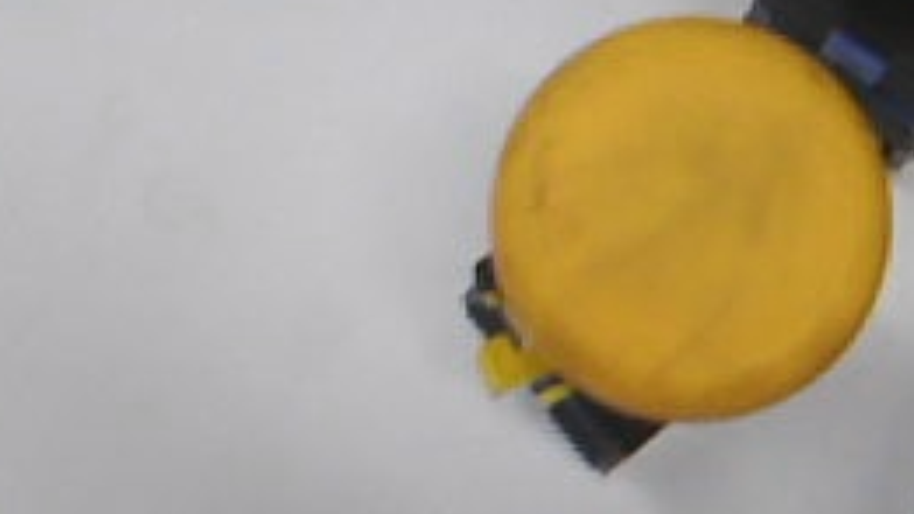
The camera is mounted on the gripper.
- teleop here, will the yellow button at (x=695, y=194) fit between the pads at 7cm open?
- yes
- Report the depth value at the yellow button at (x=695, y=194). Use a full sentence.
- The yellow button at (x=695, y=194) lies at roughly 16.1cm from the camera.
